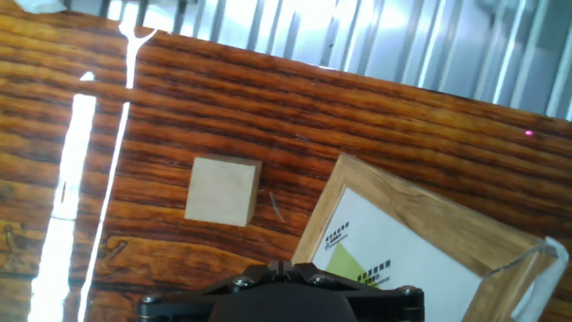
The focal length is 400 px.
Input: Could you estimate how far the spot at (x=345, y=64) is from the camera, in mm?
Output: 421 millimeters
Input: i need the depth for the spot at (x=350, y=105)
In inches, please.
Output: 16.6 inches
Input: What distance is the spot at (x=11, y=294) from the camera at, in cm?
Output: 44.1 centimeters
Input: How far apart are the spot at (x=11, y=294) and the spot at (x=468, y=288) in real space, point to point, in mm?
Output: 467 millimeters
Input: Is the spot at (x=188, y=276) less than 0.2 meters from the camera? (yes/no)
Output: No
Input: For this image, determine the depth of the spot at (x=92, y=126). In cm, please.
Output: 42.7 centimeters
